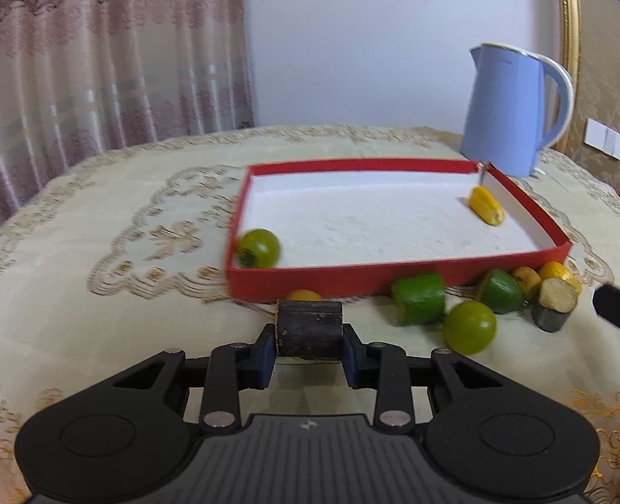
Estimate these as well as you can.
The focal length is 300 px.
### Work out how far the dark fruit chunk at (309, 328) is from the camera's viewpoint.
Looks like 13.4 centimeters.

### Work out how far the red tray at (350, 273) is from the camera's viewpoint.
Looks like 20.0 centimeters.

### Work out how far the spot at pixel (415, 299) is from the camera's viewpoint.
Looks like 17.7 centimeters.

### Work out how far the spot at pixel (93, 381) is from the camera's viewpoint.
Looks like 14.9 centimeters.

### Work out how far the spot at pixel (277, 45) is from the camera's viewpoint.
Looks like 105.3 centimeters.

### Work out how far the spot at pixel (214, 201) is from the camera's viewpoint.
Looks like 34.0 centimeters.

### From the camera's point of view, is the spot at pixel (389, 160) more than 50 centimeters away?
No

